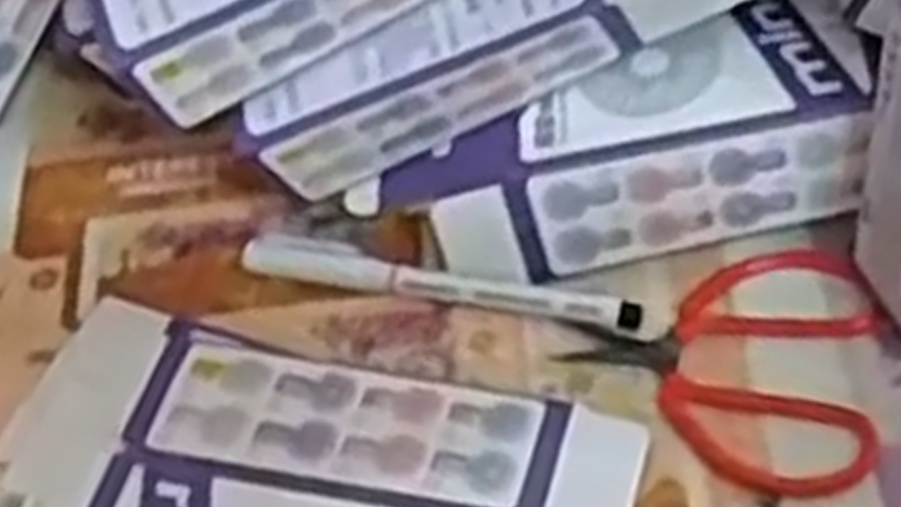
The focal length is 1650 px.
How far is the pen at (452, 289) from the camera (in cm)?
56.7
